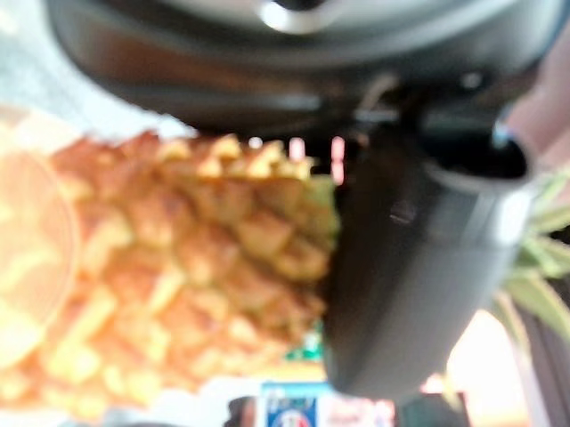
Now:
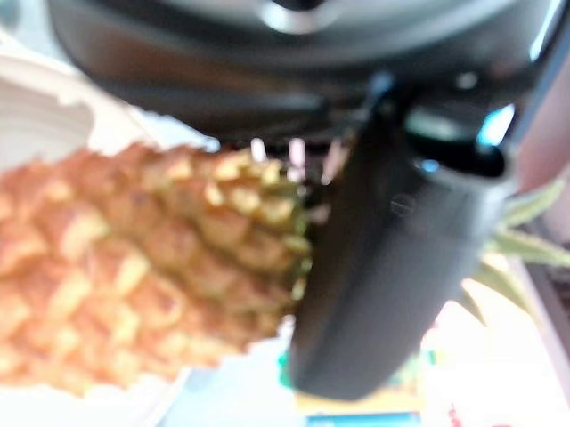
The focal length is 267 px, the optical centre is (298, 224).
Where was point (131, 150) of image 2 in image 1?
[61, 154]
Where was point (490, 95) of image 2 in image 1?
on the gripper
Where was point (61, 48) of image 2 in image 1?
on the gripper
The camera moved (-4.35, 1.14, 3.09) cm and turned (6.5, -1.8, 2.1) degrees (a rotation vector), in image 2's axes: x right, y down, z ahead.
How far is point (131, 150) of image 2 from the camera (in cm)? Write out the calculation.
In image 1: (61, 154)
Lens distortion: small
With the camera's turn undone = (61, 154) rotated by (-6.5, 1.8, -2.1) degrees = (78, 195)
Parallax in x = 78 - 131 = -53 px
Pixels from centre = 78 - 298 = -220 px
Depth = (focal length * move right - pixels from centre * move ahead) / parallax = (267 * (-4.35) - (-220) * 3.09) / (-53) = (-1161.45 - (-679.8)) / (-53) = -481.65 / (-53) = 9.1 cm
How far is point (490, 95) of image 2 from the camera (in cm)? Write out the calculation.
In image 1: it moves with the camera, so can't triangulate
Depth: about 5.0 cm
